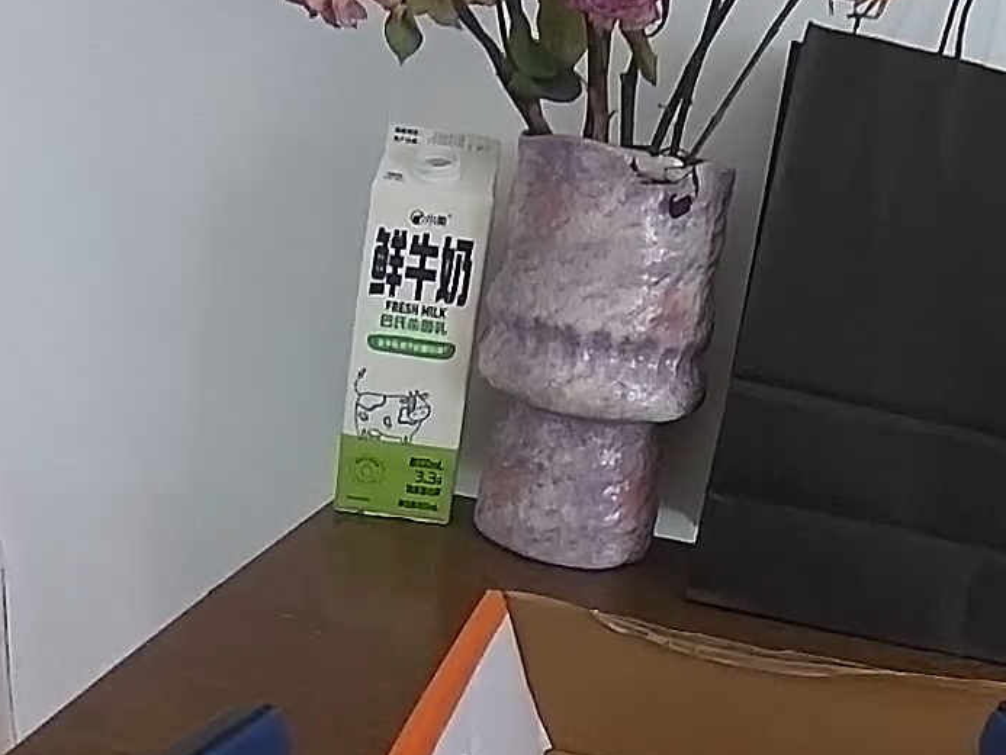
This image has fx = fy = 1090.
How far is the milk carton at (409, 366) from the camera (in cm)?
65.1
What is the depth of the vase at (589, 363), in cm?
62.0
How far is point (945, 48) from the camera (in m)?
0.614
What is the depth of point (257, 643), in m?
0.469
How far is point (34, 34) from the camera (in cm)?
70.7
